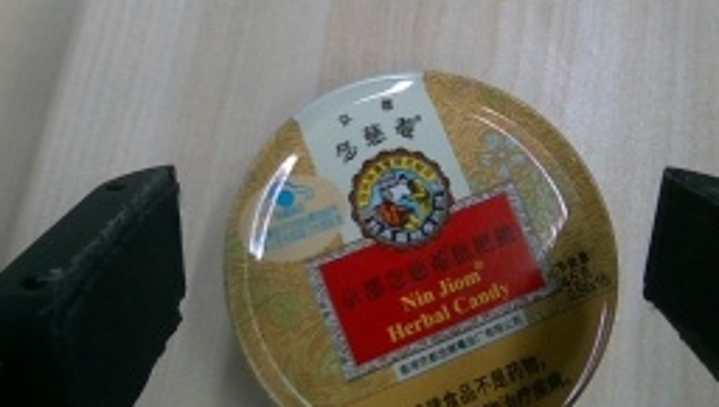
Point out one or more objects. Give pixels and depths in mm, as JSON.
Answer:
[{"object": "round gold candy tin", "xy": [419, 270], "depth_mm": 107}]

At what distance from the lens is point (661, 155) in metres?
0.139

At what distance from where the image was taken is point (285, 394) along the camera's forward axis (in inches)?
4.06

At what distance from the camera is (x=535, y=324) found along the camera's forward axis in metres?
0.107

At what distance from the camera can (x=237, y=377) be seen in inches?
4.95

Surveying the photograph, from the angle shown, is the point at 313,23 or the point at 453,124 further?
the point at 313,23

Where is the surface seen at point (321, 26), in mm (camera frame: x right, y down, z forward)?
(-9, -41, 139)

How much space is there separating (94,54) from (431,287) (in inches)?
3.56

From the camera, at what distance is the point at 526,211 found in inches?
4.32

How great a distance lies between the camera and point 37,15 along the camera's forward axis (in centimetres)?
13.4

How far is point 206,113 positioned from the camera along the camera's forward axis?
13.4 cm

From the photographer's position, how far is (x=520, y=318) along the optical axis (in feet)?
0.351

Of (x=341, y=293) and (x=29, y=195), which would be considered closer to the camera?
(x=341, y=293)

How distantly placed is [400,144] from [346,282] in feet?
0.086

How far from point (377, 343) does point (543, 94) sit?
72 millimetres

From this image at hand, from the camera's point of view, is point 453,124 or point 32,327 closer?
point 32,327

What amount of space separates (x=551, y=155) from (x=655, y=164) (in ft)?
0.140

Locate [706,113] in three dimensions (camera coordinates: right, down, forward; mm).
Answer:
(82, -21, 142)
